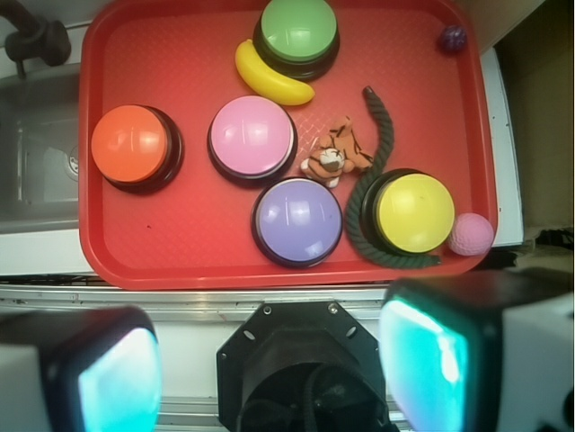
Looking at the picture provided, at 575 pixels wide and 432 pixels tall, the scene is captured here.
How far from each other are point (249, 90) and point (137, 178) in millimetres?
140

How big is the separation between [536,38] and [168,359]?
0.484 meters

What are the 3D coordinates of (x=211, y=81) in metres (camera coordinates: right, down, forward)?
(-0.063, -0.141, 0.298)

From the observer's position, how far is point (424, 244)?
0.254 m

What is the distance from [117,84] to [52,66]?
0.090 m

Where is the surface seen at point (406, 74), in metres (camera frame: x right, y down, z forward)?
(0.138, -0.151, 0.297)

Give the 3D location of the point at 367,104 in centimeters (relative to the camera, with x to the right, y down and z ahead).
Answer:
(9.5, -11.6, 29.6)

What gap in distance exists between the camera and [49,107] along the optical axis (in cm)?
30.2

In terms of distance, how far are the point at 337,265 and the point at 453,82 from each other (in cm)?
22.8

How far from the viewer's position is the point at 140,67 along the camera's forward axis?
298mm

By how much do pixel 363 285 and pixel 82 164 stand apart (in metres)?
0.301

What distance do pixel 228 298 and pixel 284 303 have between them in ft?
0.177

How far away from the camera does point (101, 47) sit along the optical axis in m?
0.296

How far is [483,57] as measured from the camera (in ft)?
0.984

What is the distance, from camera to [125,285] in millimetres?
278

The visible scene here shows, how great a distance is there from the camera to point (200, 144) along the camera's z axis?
0.295 m

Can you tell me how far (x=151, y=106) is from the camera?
297 millimetres

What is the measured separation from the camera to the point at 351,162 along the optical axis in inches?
10.60
